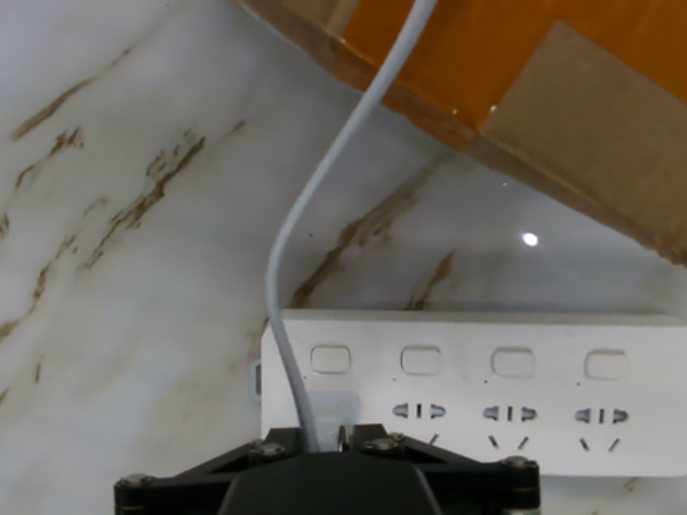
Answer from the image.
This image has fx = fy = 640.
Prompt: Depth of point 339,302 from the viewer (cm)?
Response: Estimated at 33.1 centimeters.

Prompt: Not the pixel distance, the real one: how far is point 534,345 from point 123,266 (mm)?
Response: Approximately 206 millimeters.

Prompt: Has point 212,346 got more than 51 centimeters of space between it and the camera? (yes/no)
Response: No.

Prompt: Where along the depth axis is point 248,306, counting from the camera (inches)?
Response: The depth is 13.1 inches.

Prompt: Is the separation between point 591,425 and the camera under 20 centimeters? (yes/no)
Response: No.

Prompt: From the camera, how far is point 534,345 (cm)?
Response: Looks like 30.4 centimeters.

